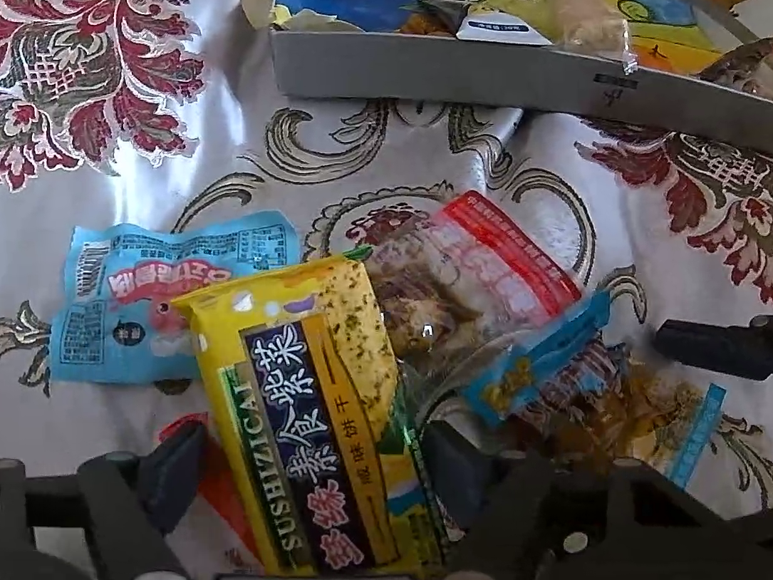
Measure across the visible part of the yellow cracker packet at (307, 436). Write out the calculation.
Physical size ~ 4.8 cm
Edges: (230, 462), (404, 404)
Size in pixels = sqrt((404 - 230)**2 + (462 - 404)**2) = 183 px
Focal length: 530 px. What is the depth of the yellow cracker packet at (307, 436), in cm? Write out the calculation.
Depth = focal length * physical size / size in pixels = 530 * 4.8 / 183 = 13.9 cm
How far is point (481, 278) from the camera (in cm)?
17.3
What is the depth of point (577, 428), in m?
0.159
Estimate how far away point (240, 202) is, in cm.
23.4
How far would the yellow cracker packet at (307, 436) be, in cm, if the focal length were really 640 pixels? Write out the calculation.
Depth = focal length * physical size / size in pixels = 640 * 4.8 / 183 = 16.8 cm
